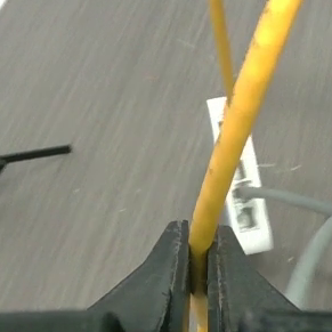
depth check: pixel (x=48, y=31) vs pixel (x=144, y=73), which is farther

Pixel (x=48, y=31).

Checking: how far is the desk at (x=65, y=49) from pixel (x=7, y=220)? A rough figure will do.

About 9 inches.

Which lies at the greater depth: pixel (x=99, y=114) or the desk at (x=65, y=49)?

The desk at (x=65, y=49).

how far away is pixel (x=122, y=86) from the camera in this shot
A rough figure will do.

About 20 inches.

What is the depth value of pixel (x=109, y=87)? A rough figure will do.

About 21 inches.

